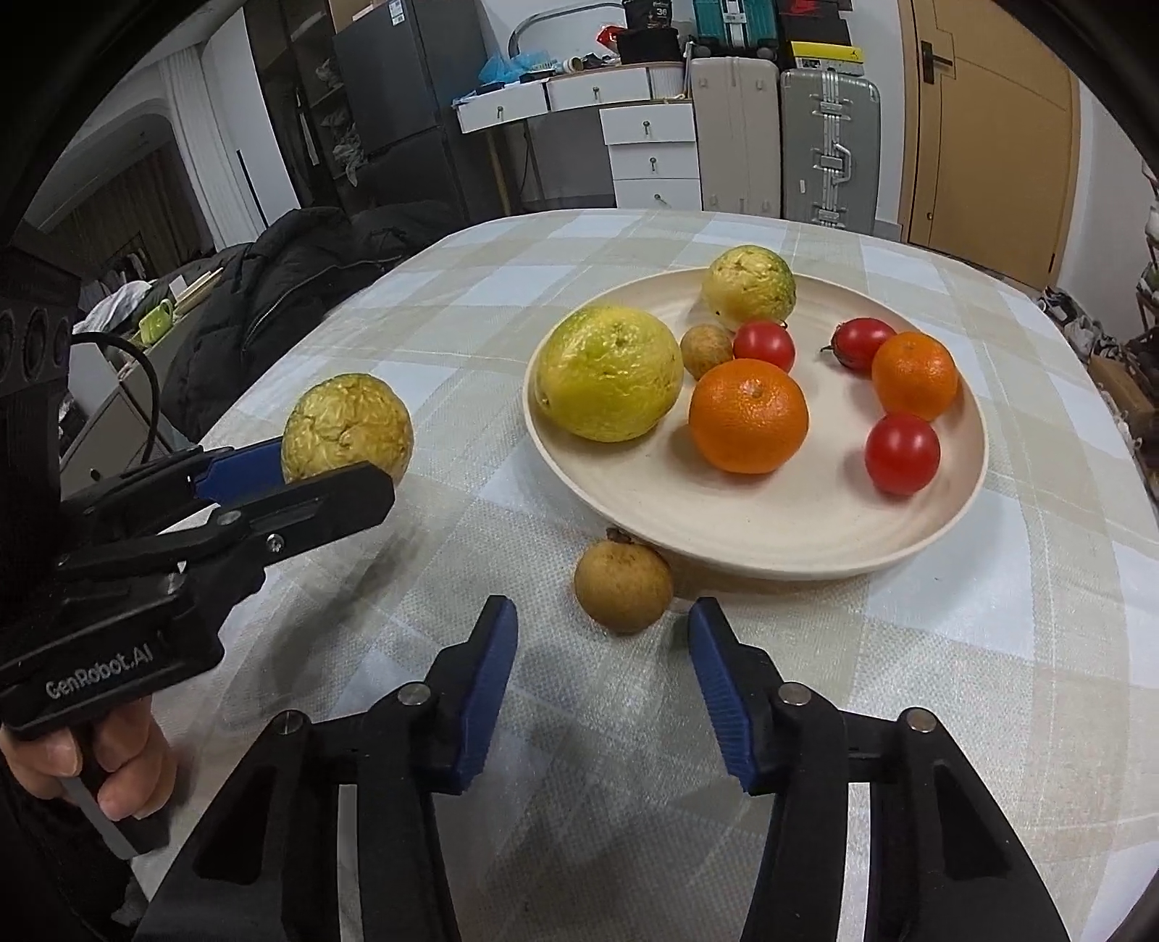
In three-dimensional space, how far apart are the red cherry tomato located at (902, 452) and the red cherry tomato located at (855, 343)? around 7.9 cm
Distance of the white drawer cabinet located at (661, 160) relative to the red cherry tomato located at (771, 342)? around 163.3 cm
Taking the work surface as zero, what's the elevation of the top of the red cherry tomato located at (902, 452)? around 3.1 cm
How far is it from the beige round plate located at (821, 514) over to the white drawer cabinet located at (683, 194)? around 171.0 cm
